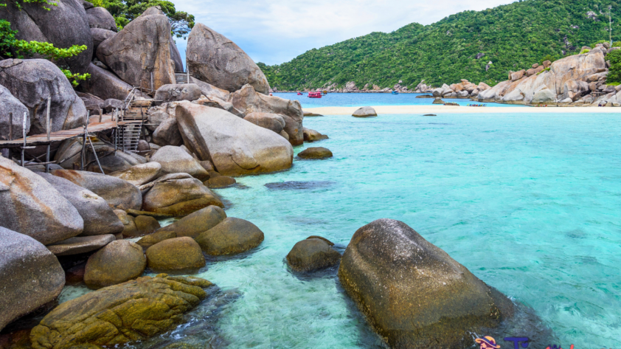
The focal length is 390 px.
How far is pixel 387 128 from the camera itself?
1101 inches

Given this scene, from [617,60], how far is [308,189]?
5302 centimetres

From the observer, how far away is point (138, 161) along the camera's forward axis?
1111 cm

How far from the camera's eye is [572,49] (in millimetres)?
66762

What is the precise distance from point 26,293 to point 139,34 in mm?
21044

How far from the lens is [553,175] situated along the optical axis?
13217mm

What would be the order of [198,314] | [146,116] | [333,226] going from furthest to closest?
1. [146,116]
2. [333,226]
3. [198,314]

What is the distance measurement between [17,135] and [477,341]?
887 cm

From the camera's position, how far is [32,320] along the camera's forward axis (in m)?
4.49

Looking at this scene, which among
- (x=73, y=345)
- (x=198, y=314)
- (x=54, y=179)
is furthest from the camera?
(x=54, y=179)

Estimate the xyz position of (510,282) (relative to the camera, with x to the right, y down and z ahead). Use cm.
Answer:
(299, 162, 614)

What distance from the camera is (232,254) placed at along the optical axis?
22.1ft

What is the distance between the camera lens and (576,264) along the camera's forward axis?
6.85 meters

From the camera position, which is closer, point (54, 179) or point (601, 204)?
point (54, 179)

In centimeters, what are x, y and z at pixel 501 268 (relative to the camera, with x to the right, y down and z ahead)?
(308, 153, 665)

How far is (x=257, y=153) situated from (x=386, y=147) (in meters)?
8.82

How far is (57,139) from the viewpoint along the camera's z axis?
8289 mm

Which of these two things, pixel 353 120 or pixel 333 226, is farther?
pixel 353 120

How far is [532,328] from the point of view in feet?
15.8

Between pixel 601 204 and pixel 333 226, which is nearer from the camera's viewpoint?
pixel 333 226

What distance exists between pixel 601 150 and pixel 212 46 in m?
24.5

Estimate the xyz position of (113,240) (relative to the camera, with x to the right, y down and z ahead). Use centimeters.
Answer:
(-313, 106, 609)

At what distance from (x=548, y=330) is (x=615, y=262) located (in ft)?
10.4
